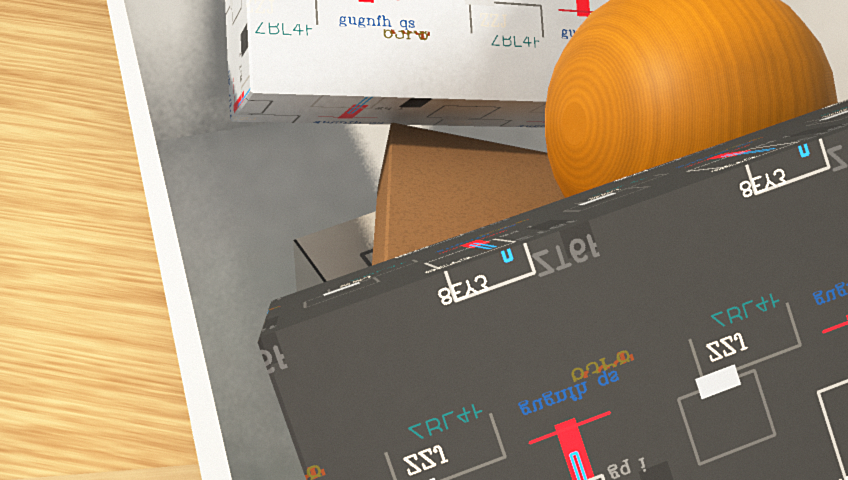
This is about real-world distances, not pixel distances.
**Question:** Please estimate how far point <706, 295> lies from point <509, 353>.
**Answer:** 3.5 centimetres

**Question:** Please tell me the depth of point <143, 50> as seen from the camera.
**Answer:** 40.9 centimetres

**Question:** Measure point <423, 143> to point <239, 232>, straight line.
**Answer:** 9.5 centimetres

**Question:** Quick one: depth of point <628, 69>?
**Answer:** 25.1 centimetres

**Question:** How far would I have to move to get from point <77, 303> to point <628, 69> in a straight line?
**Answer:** 22.7 centimetres

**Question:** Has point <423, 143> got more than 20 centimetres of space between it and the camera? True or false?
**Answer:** true

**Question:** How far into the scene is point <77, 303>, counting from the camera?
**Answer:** 36.7 centimetres

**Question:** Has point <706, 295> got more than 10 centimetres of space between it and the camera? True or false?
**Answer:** true

